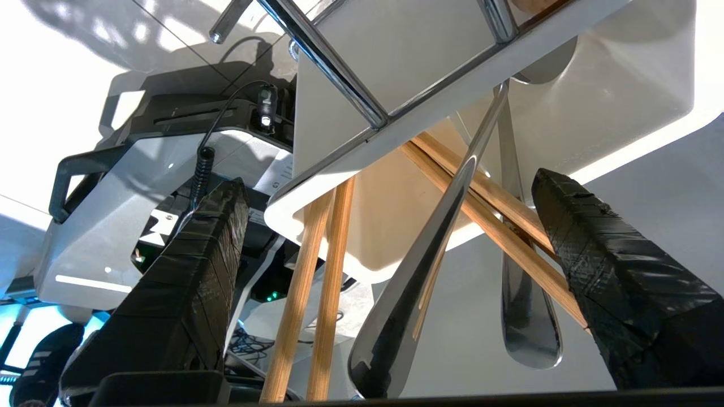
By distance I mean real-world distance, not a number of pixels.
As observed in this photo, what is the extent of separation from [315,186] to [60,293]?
823mm

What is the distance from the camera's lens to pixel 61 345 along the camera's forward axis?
1.201 meters

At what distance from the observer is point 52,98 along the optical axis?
2.276 feet

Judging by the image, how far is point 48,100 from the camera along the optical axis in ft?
2.284

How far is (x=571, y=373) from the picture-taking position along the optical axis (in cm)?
18.7

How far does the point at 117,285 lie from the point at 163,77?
0.411 m

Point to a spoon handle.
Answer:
(407, 282)

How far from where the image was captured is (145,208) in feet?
1.920

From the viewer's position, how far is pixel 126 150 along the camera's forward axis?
531 millimetres

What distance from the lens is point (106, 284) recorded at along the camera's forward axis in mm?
704

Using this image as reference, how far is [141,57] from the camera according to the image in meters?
0.660

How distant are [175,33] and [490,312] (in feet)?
2.256

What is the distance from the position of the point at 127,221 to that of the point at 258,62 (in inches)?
14.32

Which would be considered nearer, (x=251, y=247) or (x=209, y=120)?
(x=209, y=120)

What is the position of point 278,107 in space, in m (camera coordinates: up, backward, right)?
(0.160, -0.587, -0.132)

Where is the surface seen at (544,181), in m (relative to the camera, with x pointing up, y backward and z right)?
(0.007, -0.094, 0.047)

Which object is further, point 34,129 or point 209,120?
point 34,129

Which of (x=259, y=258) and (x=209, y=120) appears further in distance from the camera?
(x=259, y=258)

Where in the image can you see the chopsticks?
(330, 289)
